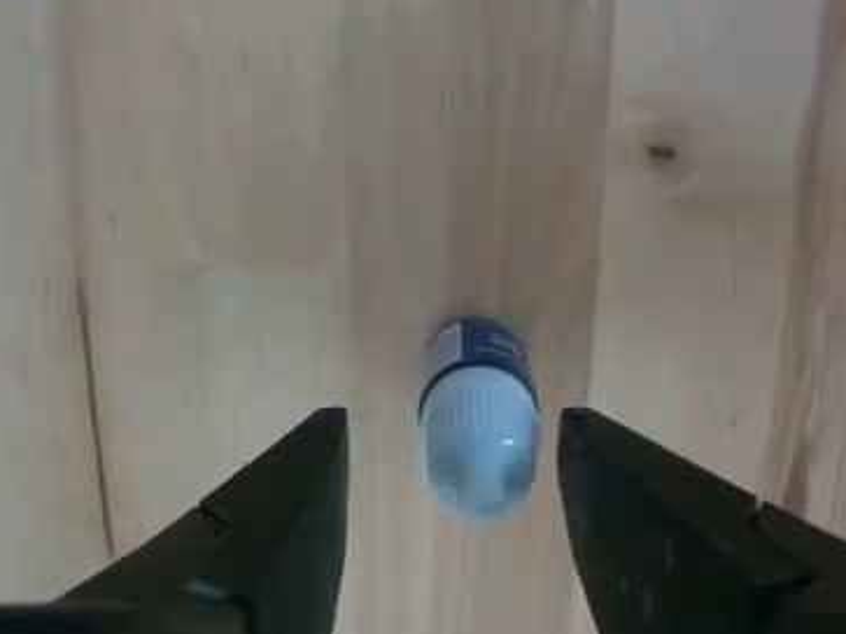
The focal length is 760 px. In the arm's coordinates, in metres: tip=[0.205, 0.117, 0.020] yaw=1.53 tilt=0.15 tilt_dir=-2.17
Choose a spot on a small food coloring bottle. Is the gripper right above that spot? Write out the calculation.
Small food coloring bottle: at (476, 423)
Where the gripper would land: (469, 449)
Gap right in the image ≈ 0.001 m
Gap up in the image ≈ 0.005 m
Image right, in the arm's axes = (cos(yaw), sin(yaw)) = (cos(1.53), sin(1.53)) = (0.041, 0.999)
Image up, in the arm's axes = (-sin(yaw), cos(yaw)) = (-0.999, 0.041)
Move = gap right × image right + gap up × image up = 0.001 × (0.041, 0.999) + 0.005 × (-0.999, 0.041) = (-0.005, 0.001) m
New position = tip + move = (0.205, 0.117) + (-0.005, 0.001) = (0.200, 0.118) m
Length of the move = √((-0.005)² + 0.001²) = 0.005 m
Lined up (within 0.02 m)? 0.005 < 0.02, so yes
